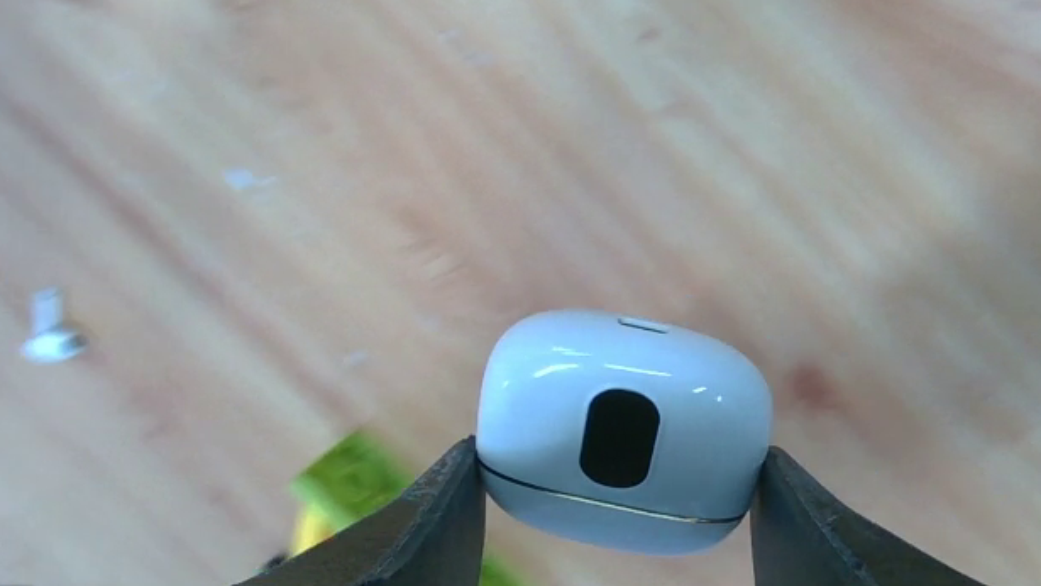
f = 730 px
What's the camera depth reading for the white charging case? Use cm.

12.2 centimetres.

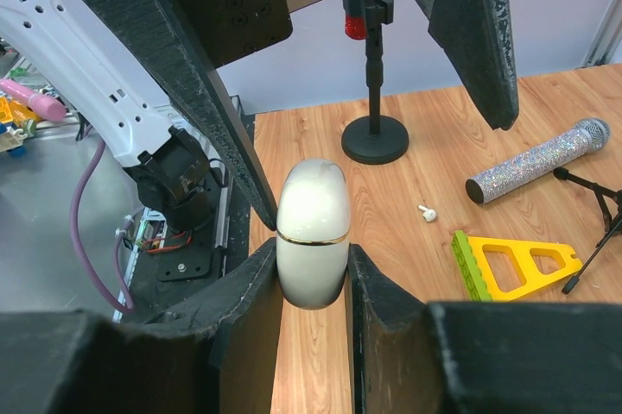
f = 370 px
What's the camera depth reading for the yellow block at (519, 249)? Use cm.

44.6 centimetres.

